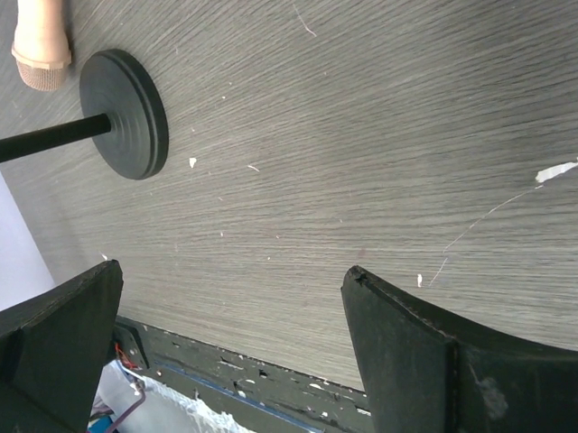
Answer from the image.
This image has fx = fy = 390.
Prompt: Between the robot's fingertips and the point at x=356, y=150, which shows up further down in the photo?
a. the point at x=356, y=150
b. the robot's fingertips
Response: b

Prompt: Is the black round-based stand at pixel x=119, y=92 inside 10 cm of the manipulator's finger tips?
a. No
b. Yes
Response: a

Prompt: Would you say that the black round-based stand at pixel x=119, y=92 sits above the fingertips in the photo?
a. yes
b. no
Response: a

